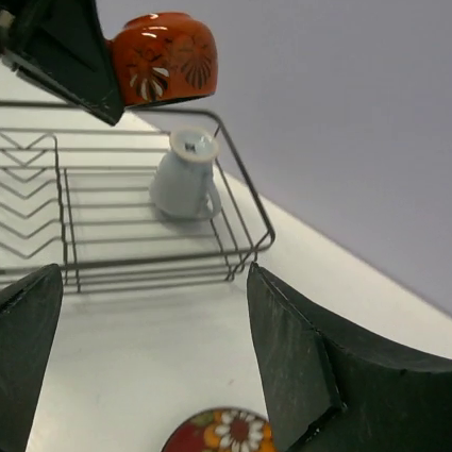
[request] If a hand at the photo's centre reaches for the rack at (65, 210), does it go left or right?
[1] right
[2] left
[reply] 2
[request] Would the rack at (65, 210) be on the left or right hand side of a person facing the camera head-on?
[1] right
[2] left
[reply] 1
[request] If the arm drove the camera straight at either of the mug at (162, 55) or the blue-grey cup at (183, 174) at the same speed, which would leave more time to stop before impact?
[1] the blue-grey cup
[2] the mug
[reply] 1
